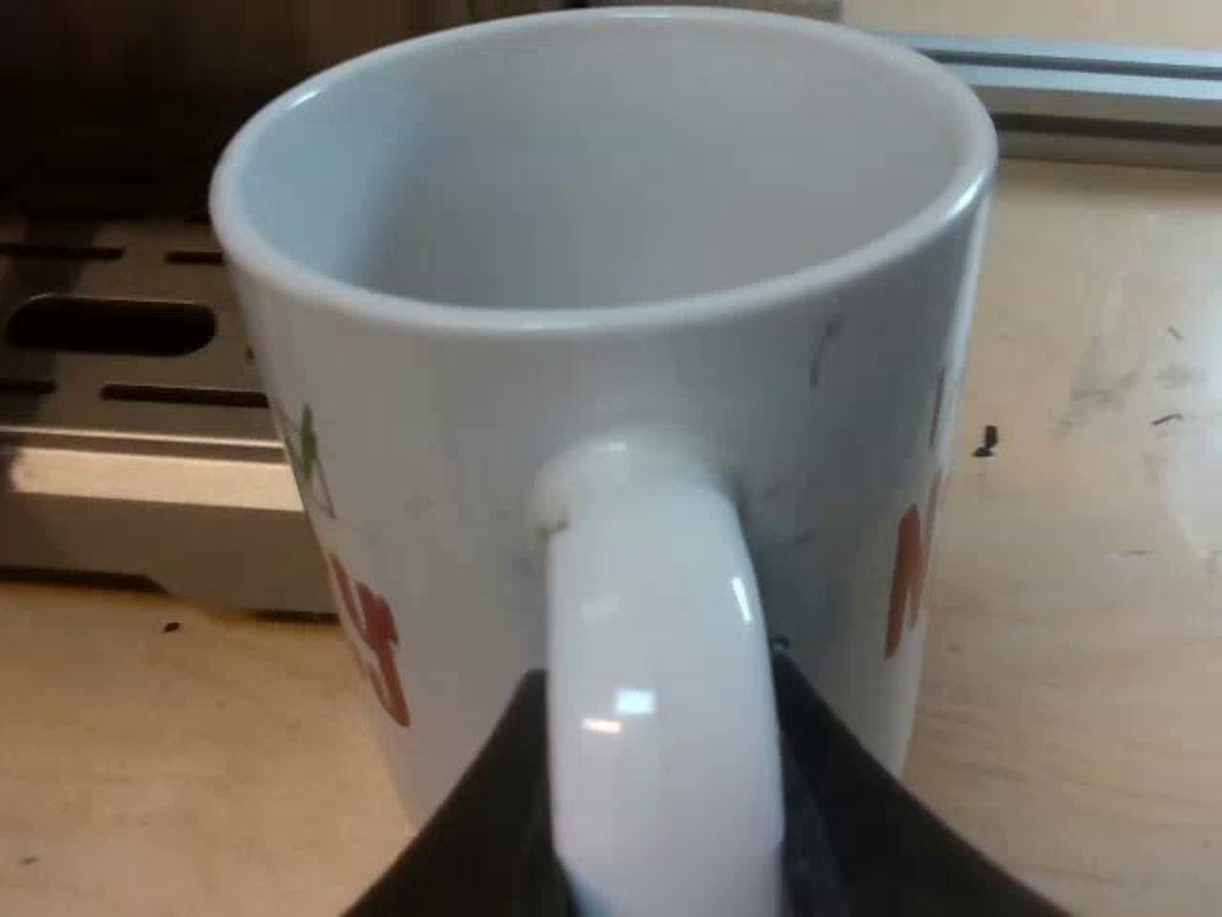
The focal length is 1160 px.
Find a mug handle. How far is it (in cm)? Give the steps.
Pixel: (663, 744)
Edges: (549, 683), (768, 670)
Size in pixels = √((768 - 549)² + (683 - 670)²) = 219 px
Actual size ≈ 1.6 cm
Depth = focal length × actual size / size in pixels = 1160 × 1.6 / 219 = 8.5 cm
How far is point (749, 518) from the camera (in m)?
0.113
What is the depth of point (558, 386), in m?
0.097
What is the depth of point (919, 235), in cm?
11.1
